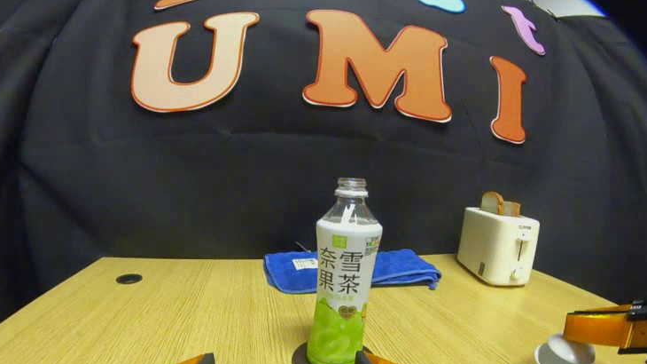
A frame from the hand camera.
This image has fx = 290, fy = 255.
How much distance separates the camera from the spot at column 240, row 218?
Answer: roughly 18.7 centimetres
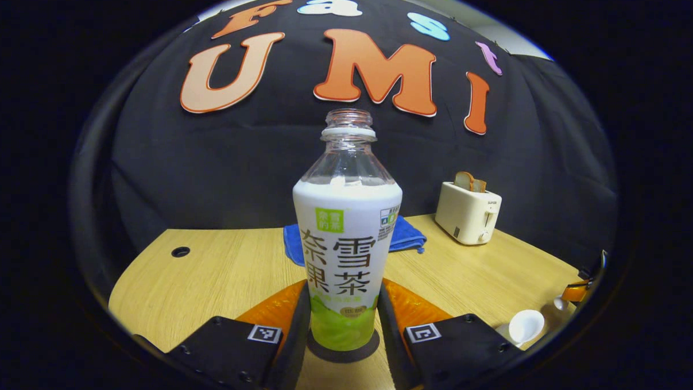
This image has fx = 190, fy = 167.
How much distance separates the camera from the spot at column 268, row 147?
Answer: roughly 13.1 centimetres
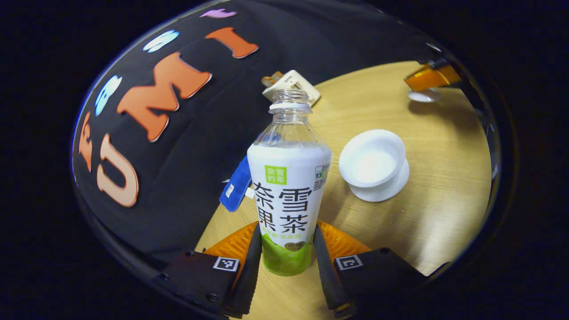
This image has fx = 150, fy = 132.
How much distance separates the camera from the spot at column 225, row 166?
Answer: roughly 54.7 centimetres
